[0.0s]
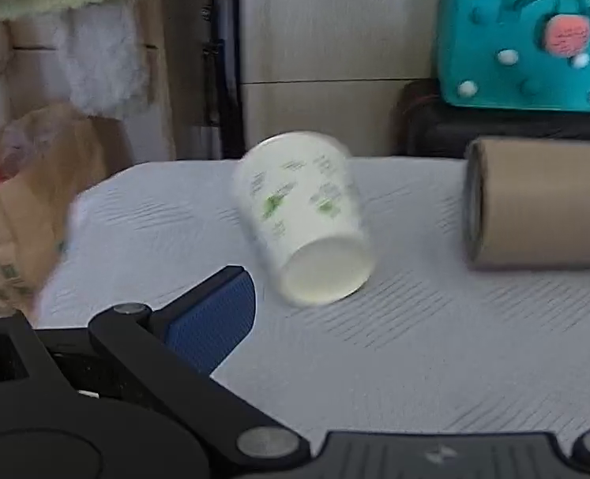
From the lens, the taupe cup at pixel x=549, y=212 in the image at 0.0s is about 29.9 cm away.
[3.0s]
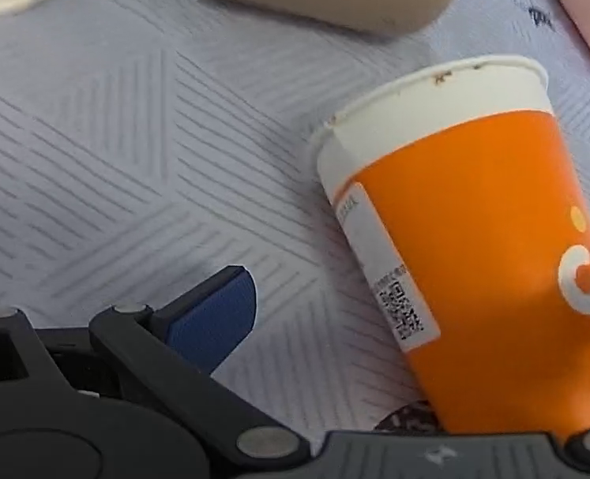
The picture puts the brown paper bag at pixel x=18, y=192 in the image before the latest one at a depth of 87.6 cm.
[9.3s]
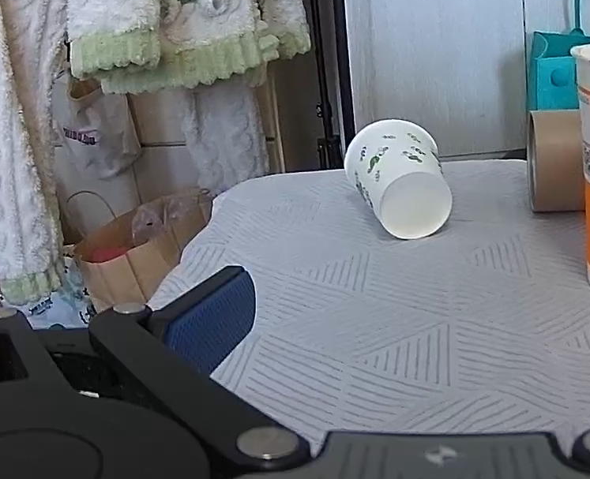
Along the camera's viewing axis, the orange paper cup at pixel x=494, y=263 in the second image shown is 14.5 cm out.
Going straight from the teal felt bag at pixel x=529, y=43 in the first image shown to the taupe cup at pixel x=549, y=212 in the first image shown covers 58.7 cm.
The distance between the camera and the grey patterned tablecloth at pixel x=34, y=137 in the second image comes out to 17.5 cm.
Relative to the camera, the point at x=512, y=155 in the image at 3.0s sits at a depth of 14.6 cm.
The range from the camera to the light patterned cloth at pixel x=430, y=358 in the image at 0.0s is 28.9 cm.
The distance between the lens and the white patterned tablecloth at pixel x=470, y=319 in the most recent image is 30.2 cm.
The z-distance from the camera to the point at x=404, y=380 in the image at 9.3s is 26.8 cm.
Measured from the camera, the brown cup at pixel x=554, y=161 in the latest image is 37.0 cm away.
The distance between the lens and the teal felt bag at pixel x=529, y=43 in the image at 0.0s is 77.7 cm.
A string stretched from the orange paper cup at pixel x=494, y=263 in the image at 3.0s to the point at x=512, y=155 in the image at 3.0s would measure 2.9 cm.
